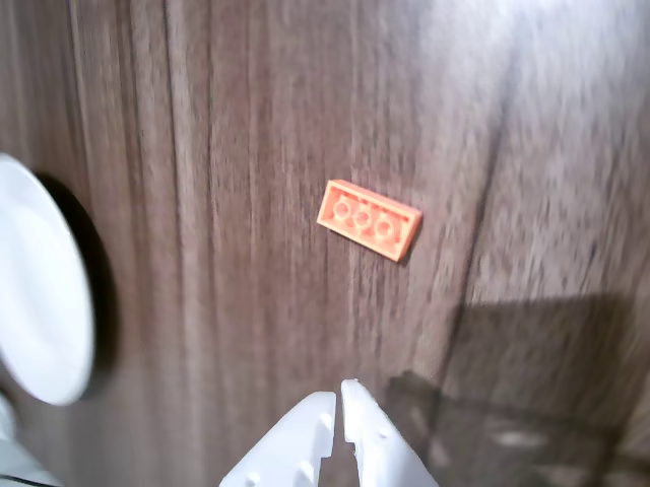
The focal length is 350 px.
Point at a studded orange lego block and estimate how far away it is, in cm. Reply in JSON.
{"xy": [369, 219], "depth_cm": 13.4}
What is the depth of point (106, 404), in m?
0.297
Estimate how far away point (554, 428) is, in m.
0.120
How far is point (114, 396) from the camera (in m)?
0.288
